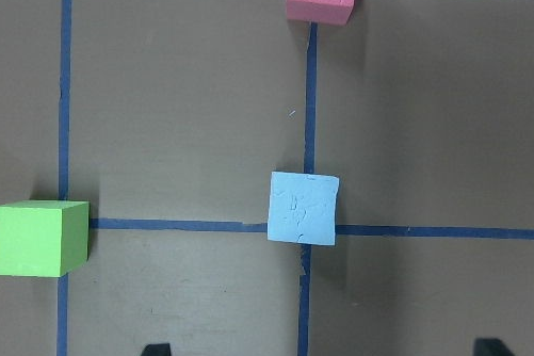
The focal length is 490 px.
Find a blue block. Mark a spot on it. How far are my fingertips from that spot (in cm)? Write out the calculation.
Where the fingertips would meet: pixel (319, 351), depth ≈ 16.0 cm
Blue block: pixel (303, 198), depth ≈ 42.7 cm
Forward = object depth − fingertip depth = 42.7 − 16.0 = 26.7 cm
Right of the fingertips ≈ 0.7 cm
Down from the fingertips ≈ -3.7 cm
Total distance = √(forward² + right² + down²) = √(26.7² + 0.7² + (-3.7)²) = 27.0 cm
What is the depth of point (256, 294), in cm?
48.8
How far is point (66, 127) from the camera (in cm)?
48.2
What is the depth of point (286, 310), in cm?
48.9
